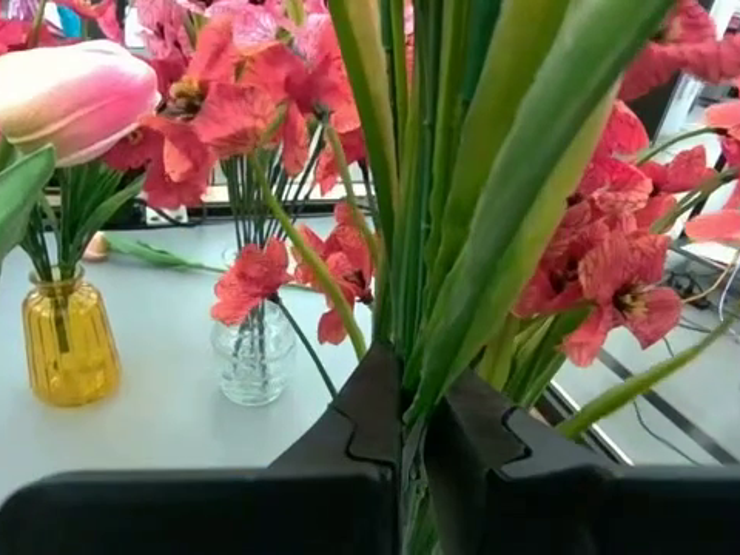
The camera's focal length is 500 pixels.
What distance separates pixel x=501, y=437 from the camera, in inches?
2.6 in
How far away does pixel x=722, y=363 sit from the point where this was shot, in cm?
219.8 cm
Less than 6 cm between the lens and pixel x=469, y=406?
no
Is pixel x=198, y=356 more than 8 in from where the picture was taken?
yes
